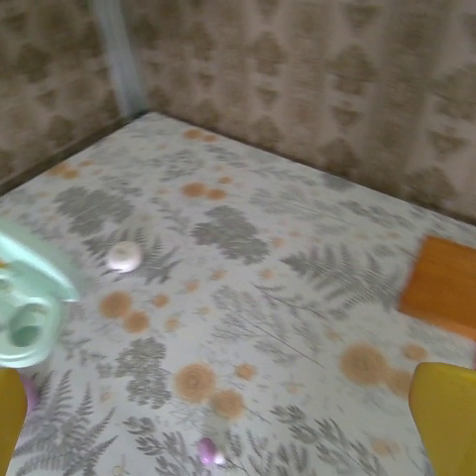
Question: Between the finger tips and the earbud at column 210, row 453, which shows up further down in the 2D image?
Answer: the earbud at column 210, row 453

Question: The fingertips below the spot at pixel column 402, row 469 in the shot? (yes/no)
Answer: no

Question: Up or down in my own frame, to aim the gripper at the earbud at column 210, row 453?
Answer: down

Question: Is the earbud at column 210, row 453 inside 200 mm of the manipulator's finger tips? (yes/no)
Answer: no

